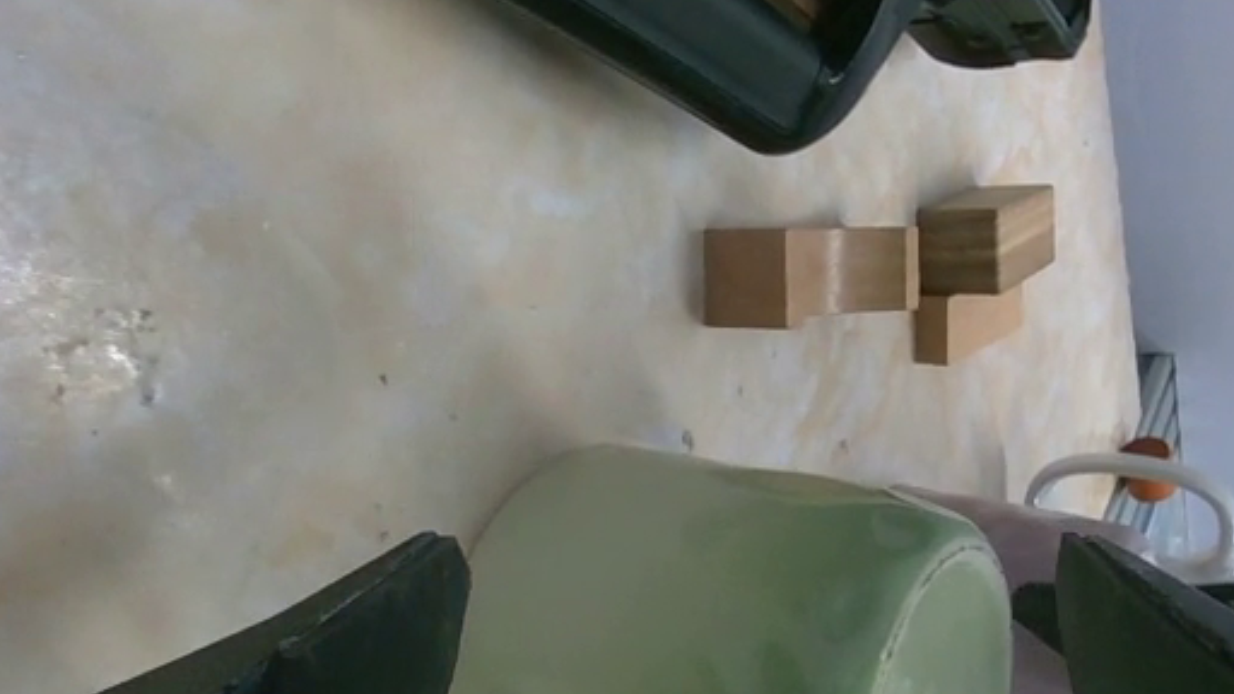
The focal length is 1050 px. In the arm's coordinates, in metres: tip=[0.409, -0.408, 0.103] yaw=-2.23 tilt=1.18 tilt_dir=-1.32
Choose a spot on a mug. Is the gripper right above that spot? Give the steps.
Mug: at (729, 692)
Going straight down, the gripper lands at: (401, 516)
Error right in the picture ≈ 0.013 m
Error up in the picture ≈ -0.025 m
Picture right, in the arm's axes = (cos(yaw), sin(yaw)) = (cos(-2.23), sin(-2.23)) = (-0.612, -0.790)
Picture up, in the arm's axes = (-sin(yaw), cos(yaw)) = (0.790, -0.612)
Move = error right × picture right + error up × picture up = 0.013 × (-0.612, -0.790) + (-0.025) × (0.790, -0.612) = (-0.028, 0.005) m
Goal = tip + move = (0.409, -0.408) + (-0.028, 0.005) = (0.381, -0.403) m
Distance to move = √((-0.028)² + 0.005²) = 0.028 m
Lined up (within 0.02 m)? 0.028 ≥ 0.02, so no
